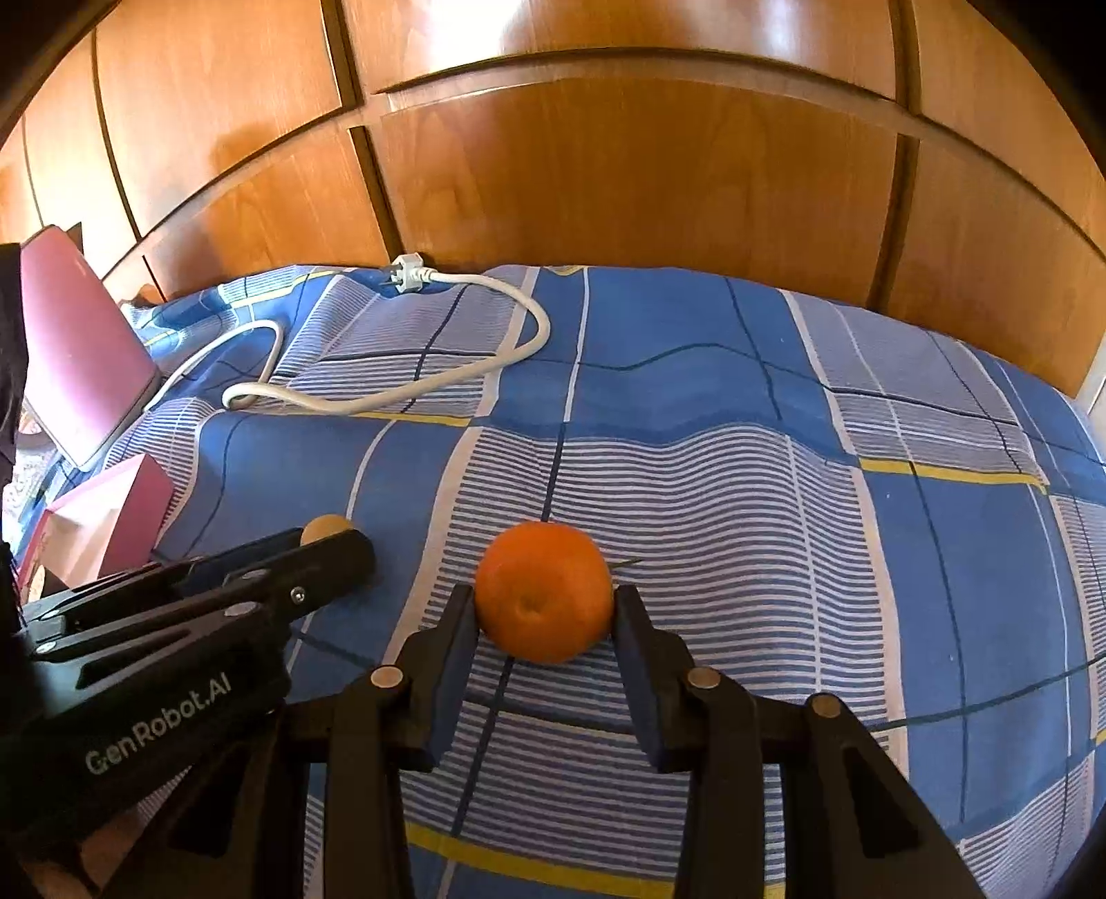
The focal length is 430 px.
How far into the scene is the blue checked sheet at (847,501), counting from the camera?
~13.3 centimetres
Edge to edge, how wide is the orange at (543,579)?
~3.6 centimetres
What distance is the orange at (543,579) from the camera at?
~10.1 centimetres
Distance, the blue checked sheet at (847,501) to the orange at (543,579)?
~12.2 centimetres
